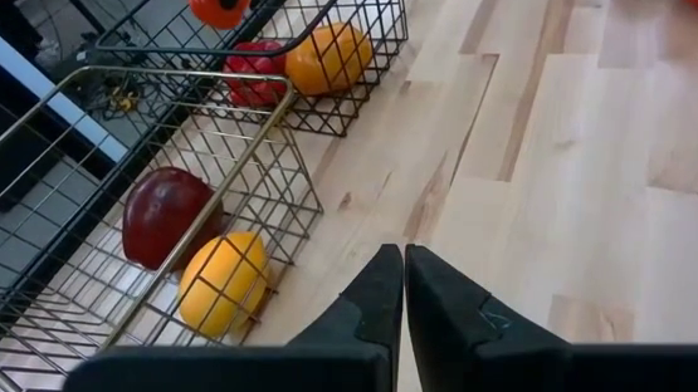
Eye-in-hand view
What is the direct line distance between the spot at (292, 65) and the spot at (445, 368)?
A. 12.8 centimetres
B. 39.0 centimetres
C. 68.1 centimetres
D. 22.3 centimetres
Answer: B.
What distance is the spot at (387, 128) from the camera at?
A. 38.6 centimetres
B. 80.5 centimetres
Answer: A.
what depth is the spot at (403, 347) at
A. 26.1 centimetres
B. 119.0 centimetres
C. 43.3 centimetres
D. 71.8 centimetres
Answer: A.
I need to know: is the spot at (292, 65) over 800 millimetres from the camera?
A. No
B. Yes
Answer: A.
